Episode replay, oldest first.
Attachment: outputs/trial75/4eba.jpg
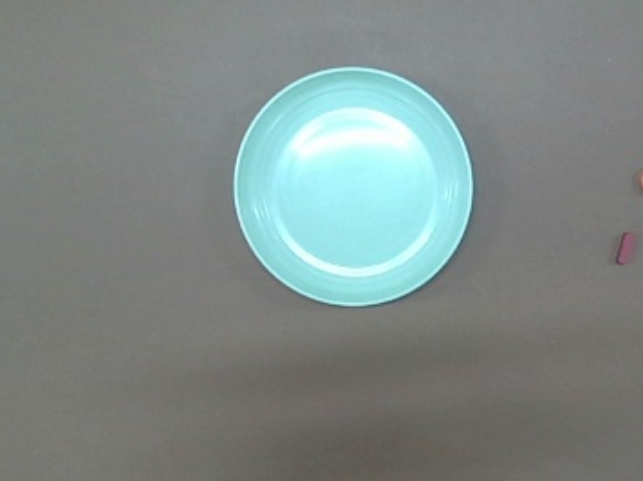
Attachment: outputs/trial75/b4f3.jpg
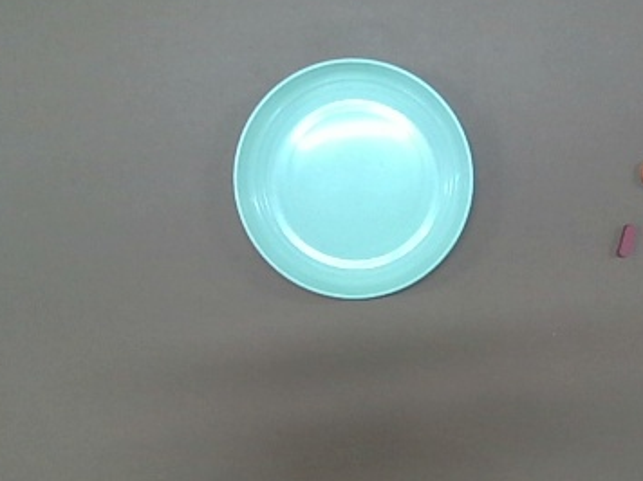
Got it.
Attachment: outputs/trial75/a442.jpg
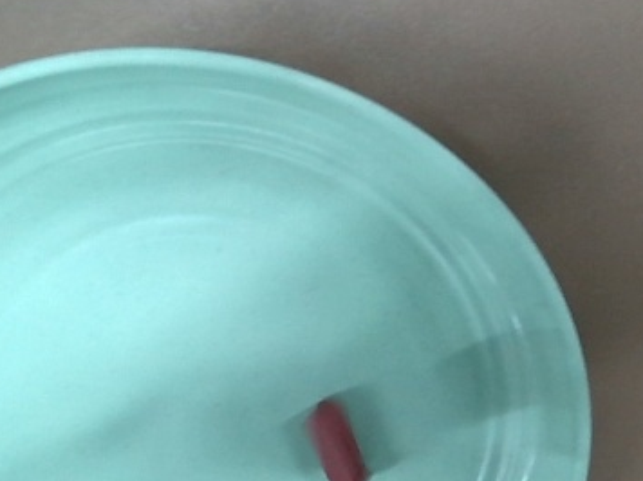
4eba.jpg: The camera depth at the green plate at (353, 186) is 60.2 cm.
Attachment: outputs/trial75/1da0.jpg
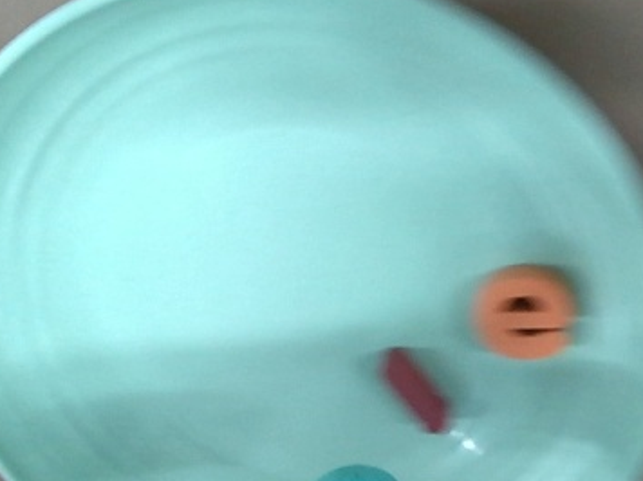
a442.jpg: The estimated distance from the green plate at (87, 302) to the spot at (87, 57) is 6.4 cm.
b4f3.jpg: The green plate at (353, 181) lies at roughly 60.1 cm from the camera.
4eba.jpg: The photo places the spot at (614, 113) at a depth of 58.2 cm.
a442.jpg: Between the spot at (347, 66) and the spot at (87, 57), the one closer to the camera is the spot at (87, 57).
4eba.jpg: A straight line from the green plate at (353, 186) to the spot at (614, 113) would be 23.4 cm long.
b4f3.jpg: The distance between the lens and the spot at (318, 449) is 63.0 cm.
